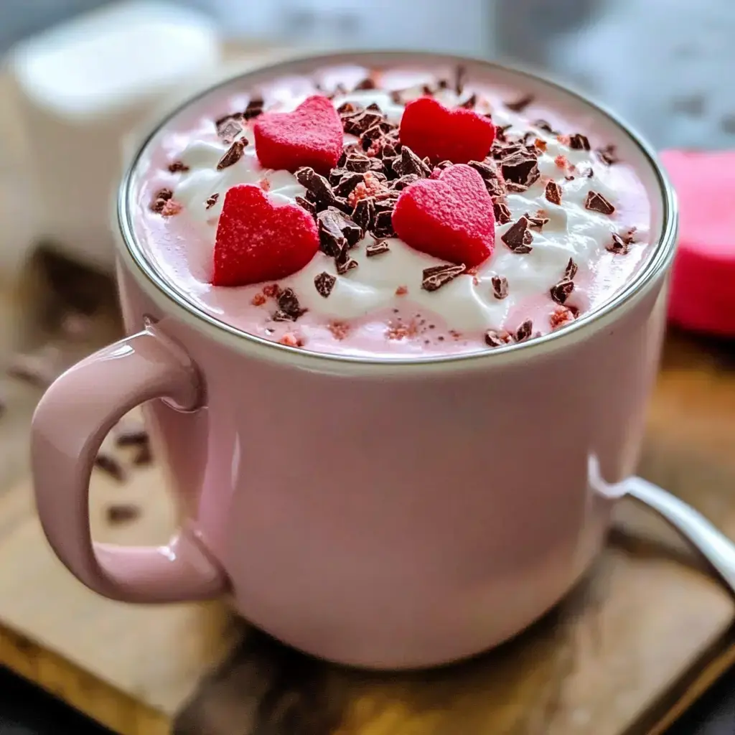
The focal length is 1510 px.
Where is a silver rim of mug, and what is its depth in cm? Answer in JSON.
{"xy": [469, 359], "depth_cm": 21.8}
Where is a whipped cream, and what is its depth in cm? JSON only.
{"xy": [405, 264], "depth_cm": 23.6}
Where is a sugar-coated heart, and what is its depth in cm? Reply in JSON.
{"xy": [260, 238], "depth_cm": 23.3}
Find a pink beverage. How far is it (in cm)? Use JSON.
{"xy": [379, 271], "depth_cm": 23.6}
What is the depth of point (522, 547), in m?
0.245
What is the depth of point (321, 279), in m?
0.233
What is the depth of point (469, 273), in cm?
23.5
